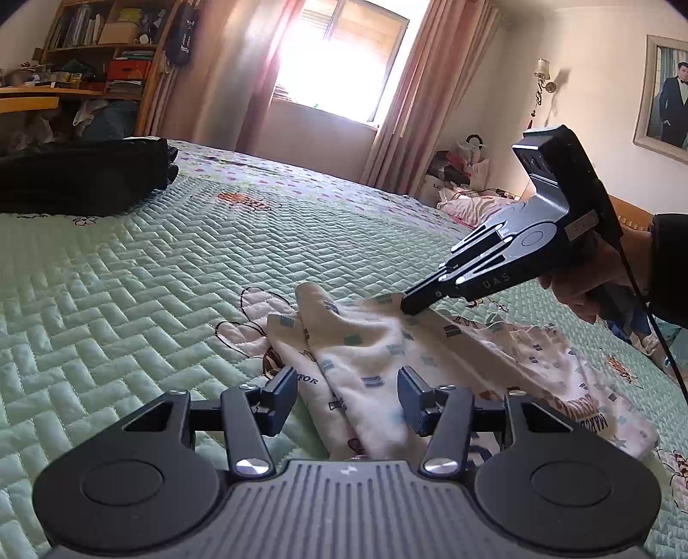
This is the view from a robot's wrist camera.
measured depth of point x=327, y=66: 2.15 metres.
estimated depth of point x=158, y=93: 1.42 metres.
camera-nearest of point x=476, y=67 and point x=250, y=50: Point x=250, y=50.
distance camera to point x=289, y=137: 2.04 metres.
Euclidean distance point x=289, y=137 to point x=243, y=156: 1.01 metres.
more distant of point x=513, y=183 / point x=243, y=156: Point x=513, y=183.
